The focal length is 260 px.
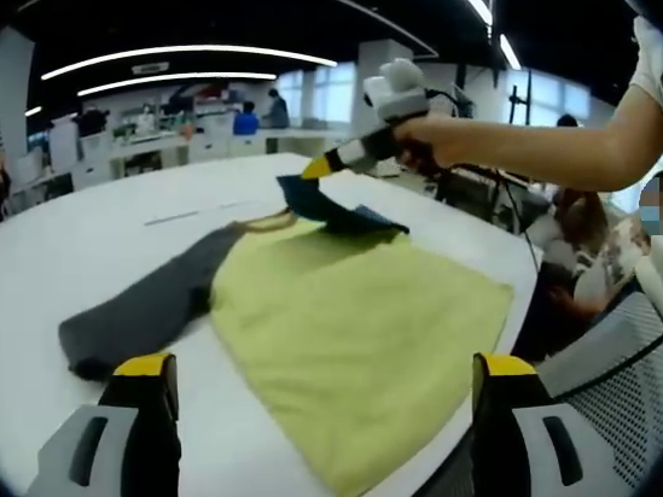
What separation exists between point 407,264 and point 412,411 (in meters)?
0.24

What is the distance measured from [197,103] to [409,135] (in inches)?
229.28

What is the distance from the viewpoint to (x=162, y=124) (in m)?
3.82

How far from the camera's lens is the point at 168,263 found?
317 mm

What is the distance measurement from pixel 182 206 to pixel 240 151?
205.6 centimetres

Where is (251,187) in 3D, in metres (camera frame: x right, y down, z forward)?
(-0.216, -0.166, 0.660)

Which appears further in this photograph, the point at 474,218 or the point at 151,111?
the point at 151,111

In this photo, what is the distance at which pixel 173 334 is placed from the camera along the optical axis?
215mm

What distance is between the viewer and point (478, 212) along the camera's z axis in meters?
1.85

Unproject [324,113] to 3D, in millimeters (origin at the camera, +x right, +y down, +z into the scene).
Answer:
(-132, -2760, 4741)

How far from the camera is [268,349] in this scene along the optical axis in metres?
0.22

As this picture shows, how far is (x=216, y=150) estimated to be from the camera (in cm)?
215.0

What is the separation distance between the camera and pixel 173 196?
577 millimetres

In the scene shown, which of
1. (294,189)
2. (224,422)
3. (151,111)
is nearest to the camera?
(224,422)

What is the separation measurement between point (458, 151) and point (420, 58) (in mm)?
5156

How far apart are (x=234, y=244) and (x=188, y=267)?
0.292 ft

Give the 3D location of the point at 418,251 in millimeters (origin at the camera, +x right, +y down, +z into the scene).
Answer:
(147, 5, 417)

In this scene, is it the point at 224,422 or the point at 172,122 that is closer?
the point at 224,422

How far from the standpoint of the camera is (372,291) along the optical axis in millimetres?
315

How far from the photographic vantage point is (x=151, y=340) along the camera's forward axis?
0.655 feet

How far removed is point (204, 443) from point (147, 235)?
391 mm

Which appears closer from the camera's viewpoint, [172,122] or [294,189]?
[294,189]

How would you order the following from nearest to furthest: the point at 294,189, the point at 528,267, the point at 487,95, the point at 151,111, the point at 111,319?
1. the point at 111,319
2. the point at 294,189
3. the point at 528,267
4. the point at 487,95
5. the point at 151,111
